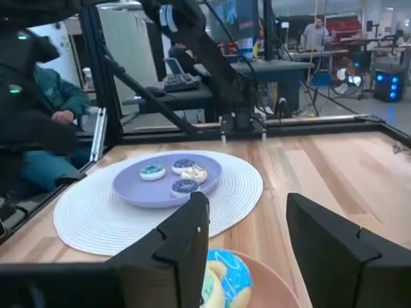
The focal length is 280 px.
How much distance separates the camera from point column 77, row 92? Roughly is fine.
174 cm
Check whether the distance from the camera to point column 356, row 70 is below 700 cm.
Yes
I want the one farther from the camera, the shallow purple plate at column 132, row 192 or point column 95, row 141.
Point column 95, row 141
How far away does point column 231, row 120 sit from the point where this was shot? Roughly is fine.
77 cm
Distance from point column 222, row 134 to the shallow purple plate at column 132, row 192? Roughly is fine.
32 cm
Which is farther from the spot the photo was taken from, point column 59, row 244 or point column 222, row 134?
Point column 222, row 134
